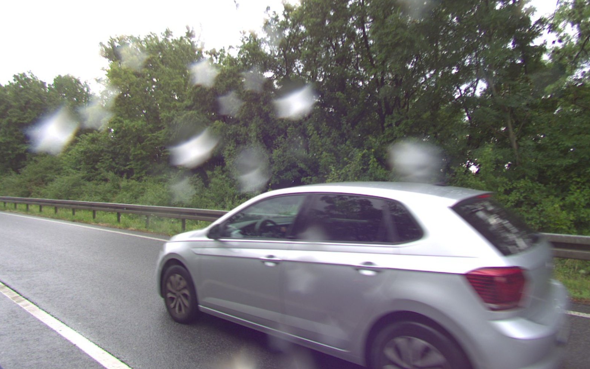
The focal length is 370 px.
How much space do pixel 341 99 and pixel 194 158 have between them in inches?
315

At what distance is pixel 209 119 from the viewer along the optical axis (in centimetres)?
1756

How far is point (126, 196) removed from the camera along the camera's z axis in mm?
17247

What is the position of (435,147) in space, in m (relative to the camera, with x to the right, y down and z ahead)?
(3.35, -0.86, 8.98)

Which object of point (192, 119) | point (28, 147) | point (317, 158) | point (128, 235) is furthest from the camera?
point (28, 147)

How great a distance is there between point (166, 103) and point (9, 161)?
2202 cm

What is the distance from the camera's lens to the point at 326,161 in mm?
11229

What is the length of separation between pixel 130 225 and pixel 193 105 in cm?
738

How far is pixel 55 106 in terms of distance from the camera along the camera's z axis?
33.9m

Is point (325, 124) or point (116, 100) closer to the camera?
point (325, 124)

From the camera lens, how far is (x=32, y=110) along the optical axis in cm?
3099

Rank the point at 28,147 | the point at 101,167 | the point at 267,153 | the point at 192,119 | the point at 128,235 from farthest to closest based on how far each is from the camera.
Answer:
the point at 28,147 > the point at 101,167 > the point at 192,119 > the point at 267,153 > the point at 128,235

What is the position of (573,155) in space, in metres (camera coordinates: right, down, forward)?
(5.94, -0.61, 8.22)

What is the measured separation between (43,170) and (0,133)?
424 inches

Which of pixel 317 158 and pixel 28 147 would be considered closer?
pixel 317 158

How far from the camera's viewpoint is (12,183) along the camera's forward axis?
25.8 meters

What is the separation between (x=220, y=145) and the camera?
50.9ft

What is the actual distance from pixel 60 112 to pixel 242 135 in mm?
24478

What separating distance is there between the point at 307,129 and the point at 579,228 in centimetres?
1096

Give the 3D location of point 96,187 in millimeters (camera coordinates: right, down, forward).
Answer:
(-11216, 176, 20521)

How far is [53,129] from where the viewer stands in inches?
1226

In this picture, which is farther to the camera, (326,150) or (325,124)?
(325,124)

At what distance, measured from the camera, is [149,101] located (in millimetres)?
21238
